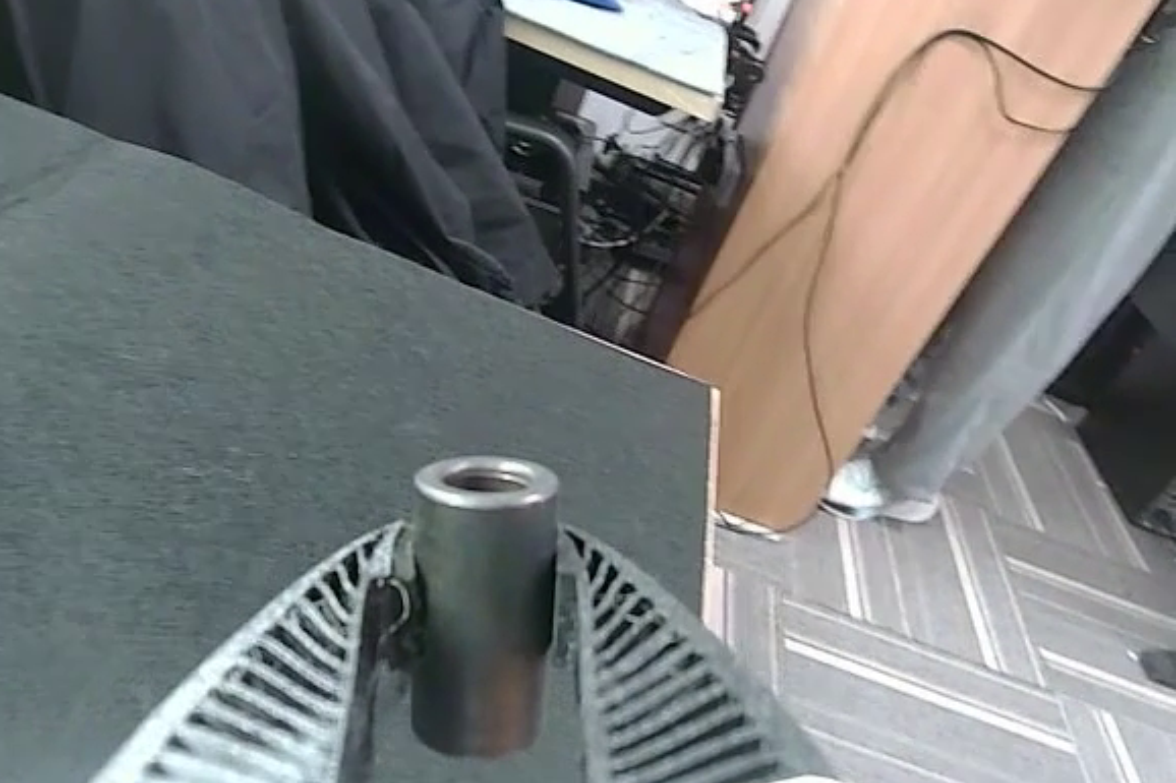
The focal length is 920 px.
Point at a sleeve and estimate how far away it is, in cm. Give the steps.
Position in the image: (481, 625)
Endpoints: (466, 754), (491, 456)
Apparent span = sqrt((491 - 466)^2 + (754 - 456)^2) = 299 px
Actual span ≈ 4.2 cm
Depth = focal length * actual span / apparent span = 920 * 4.2 / 299 = 12.9 cm
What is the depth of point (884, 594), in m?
1.626
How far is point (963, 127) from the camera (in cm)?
131.2
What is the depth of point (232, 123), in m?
0.624
